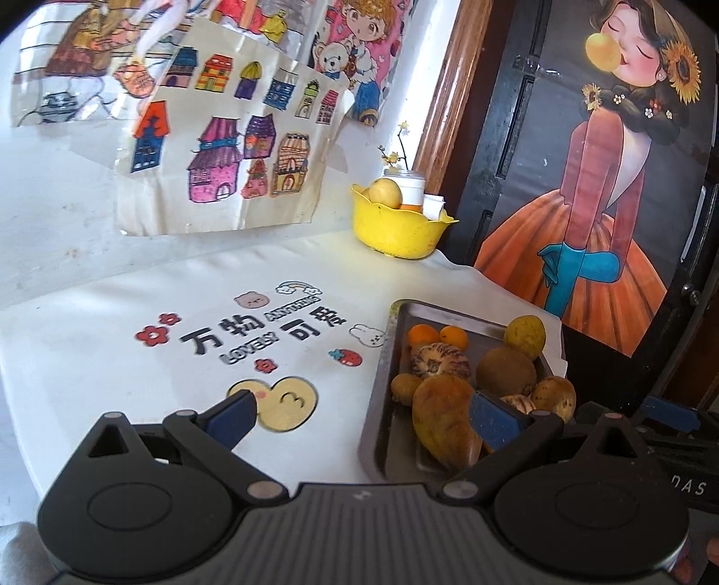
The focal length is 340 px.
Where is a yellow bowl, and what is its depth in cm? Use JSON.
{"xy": [395, 232], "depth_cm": 56.3}
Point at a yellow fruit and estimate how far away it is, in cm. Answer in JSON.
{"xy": [525, 334], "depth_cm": 35.3}
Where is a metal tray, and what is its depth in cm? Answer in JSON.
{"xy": [393, 456], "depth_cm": 21.8}
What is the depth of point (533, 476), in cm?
5.9
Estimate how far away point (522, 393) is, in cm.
27.2
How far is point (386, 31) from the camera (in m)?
0.466
